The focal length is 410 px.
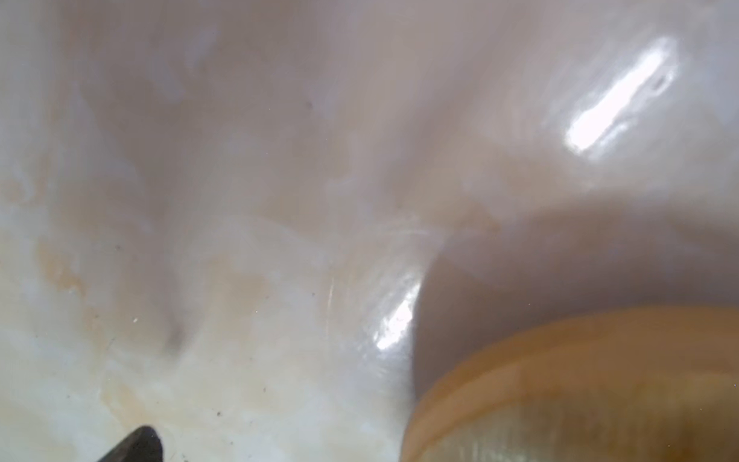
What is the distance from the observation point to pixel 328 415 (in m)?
0.113

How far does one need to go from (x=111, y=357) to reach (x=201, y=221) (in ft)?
0.193

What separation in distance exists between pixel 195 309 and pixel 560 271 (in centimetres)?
8.5

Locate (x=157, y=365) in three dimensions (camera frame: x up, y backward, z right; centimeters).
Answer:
(-3.5, -11.5, -6.0)

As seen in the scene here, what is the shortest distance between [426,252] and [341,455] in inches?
2.75

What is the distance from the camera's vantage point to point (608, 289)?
0.263ft

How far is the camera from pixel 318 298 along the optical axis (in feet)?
0.307

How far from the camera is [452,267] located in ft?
0.275

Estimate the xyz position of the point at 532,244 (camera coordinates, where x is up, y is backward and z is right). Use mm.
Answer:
(-2, -78, 31)

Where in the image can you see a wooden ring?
[675,400]

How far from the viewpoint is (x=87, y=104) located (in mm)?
80

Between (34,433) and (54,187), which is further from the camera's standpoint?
(34,433)

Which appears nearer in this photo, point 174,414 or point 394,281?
point 394,281

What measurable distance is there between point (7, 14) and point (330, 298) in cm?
8.2

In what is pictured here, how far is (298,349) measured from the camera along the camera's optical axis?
102 millimetres

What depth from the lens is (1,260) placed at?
0.347 feet

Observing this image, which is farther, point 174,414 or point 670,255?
point 174,414

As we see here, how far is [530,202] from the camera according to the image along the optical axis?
0.075m
